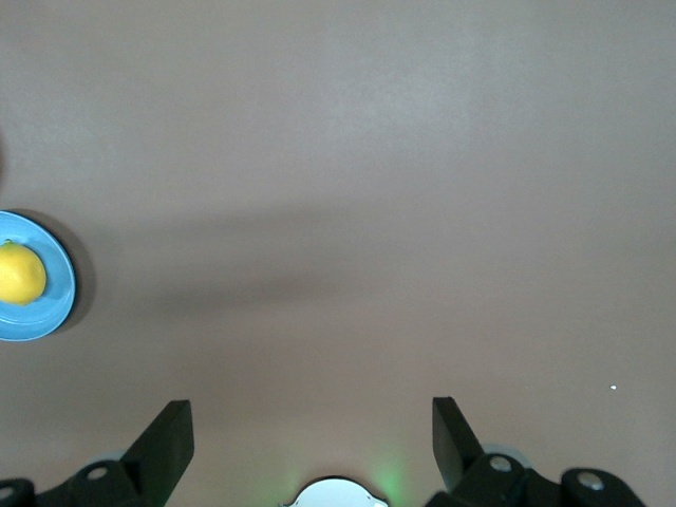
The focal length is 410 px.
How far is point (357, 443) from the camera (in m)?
0.678
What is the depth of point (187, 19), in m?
0.524
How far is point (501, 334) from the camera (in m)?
0.632
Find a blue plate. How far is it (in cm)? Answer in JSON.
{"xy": [60, 283], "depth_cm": 59.8}
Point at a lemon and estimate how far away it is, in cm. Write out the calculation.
Position in the image: (20, 273)
Opposite edges: (23, 246), (23, 304)
Apparent size = 304 - 246 = 58 px
True size ≈ 8.1 cm
Depth = focal length × true size / apparent size = 410 × 8.1 / 58 = 57.3 cm
